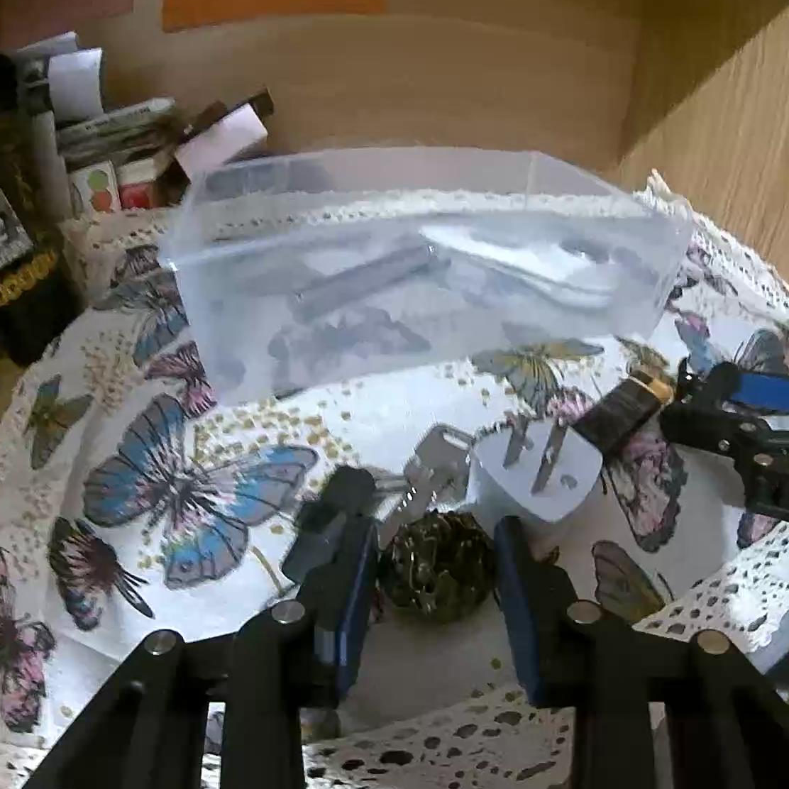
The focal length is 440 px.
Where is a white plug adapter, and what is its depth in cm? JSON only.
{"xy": [536, 476], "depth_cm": 12.8}
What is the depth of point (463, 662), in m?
0.111
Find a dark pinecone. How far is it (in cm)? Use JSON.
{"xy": [437, 565], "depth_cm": 11.1}
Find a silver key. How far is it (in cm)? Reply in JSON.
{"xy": [430, 469], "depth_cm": 16.1}
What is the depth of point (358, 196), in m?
0.284
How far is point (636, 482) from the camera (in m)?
0.163
